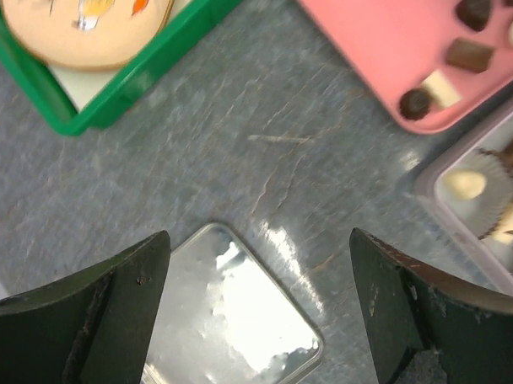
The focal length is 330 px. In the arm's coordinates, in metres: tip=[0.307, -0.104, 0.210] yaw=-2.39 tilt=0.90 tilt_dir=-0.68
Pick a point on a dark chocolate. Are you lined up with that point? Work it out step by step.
Dark chocolate: pixel (471, 56)
Where the gripper would land if it went straight down: (294, 216)
Gap right in the picture ≈ 0.161 m
Gap up in the picture ≈ 0.146 m
Picture right, in the arm's axes = (cos(yaw), sin(yaw)) = (cos(-2.39), sin(-2.39)) = (-0.731, -0.683)
Picture up, in the arm's axes = (-sin(yaw), cos(yaw)) = (0.683, -0.731)
Move = gap right × picture right + gap up × picture up = 0.161 × (-0.731, -0.683) + 0.146 × (0.683, -0.731) = (-0.018, -0.217) m
New position = tip + move = (0.307, -0.104) + (-0.018, -0.217) = (0.289, -0.321) m
Length of the move = √((-0.018)² + (-0.217)²) = 0.218 m
Lined up (within 0.02 m)? 0.218 ≥ 0.02, so no
